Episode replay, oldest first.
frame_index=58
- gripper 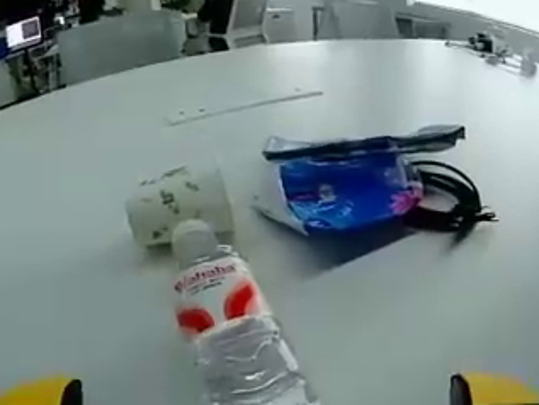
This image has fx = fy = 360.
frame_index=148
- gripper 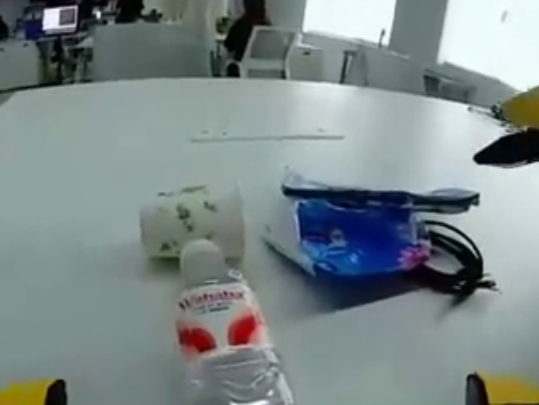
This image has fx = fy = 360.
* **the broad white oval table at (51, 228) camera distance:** 31.4 centimeters.
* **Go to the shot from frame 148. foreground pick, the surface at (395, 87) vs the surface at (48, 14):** The surface at (395, 87).
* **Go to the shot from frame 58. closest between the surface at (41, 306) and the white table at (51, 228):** The surface at (41, 306).
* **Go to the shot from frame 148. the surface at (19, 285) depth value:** 24.1 centimeters.
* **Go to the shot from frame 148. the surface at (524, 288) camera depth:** 31.5 centimeters.
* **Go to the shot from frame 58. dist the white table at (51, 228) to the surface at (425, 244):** 37.0 centimeters.
